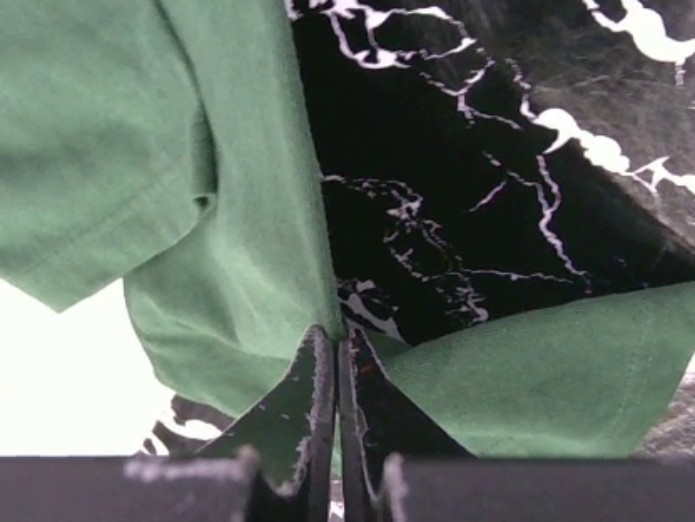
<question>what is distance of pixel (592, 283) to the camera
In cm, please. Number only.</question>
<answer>21.0</answer>
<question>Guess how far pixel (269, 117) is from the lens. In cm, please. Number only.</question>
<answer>20.1</answer>
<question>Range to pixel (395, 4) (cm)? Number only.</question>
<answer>19.2</answer>
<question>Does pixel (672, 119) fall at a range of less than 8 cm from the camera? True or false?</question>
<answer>false</answer>
